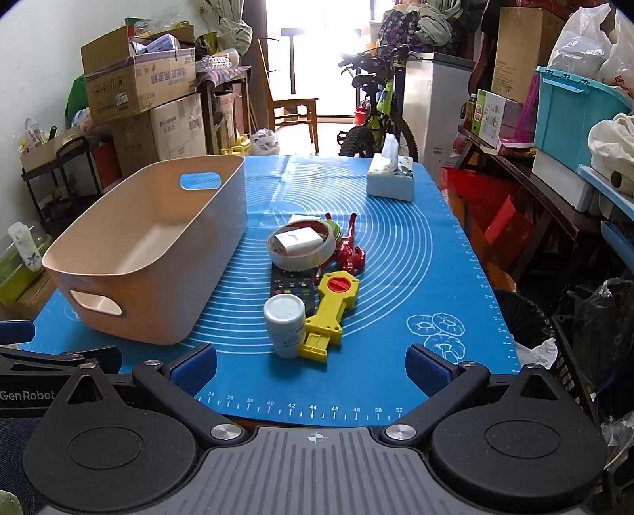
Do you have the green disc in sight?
No.

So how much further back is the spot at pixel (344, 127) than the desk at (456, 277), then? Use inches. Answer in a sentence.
It's 96.0 in deeper.

